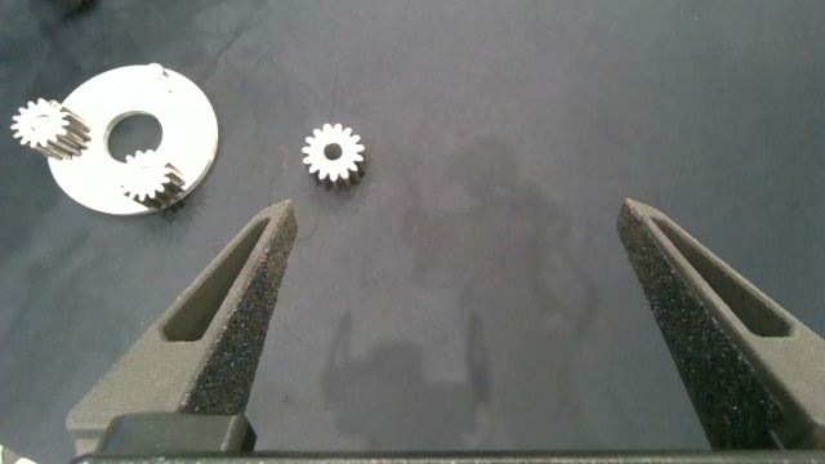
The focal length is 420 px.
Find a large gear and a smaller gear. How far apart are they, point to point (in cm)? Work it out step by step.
Large gear: pixel (333, 160), depth ~ 36.6 cm
Smaller gear: pixel (49, 129), depth ~ 33.0 cm
Offset across the image ~ 22.0 cm
Depth offset = 36.6 - 33.0 = 3.6 cm
Straight-line distance = sqrt(offset across the image**2 + depth offset**2) = sqrt(22.0**2 + 3.6**2) = 22.3 cm
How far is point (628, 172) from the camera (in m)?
0.388
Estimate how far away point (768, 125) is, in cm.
40.9
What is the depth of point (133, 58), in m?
0.385
